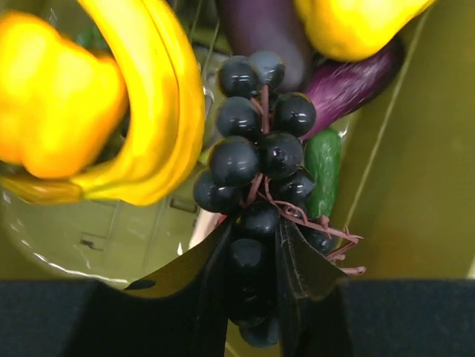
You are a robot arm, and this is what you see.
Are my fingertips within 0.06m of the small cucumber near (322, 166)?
no
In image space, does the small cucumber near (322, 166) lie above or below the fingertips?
above
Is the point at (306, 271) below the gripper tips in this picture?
yes
